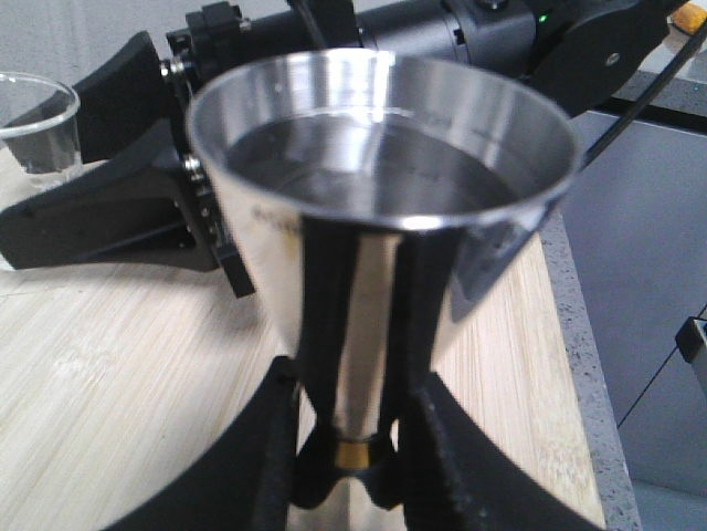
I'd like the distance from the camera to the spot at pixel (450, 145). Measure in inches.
The camera is 4.1 in from the spot at pixel (450, 145).

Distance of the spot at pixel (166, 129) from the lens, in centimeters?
Its depth is about 17.5 cm.

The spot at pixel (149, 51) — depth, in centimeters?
About 22.2 cm.

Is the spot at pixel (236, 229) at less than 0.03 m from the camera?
no

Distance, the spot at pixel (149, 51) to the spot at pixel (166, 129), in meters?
It comes to 0.067 m.

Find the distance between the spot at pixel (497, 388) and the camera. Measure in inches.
Maybe 8.5 in.

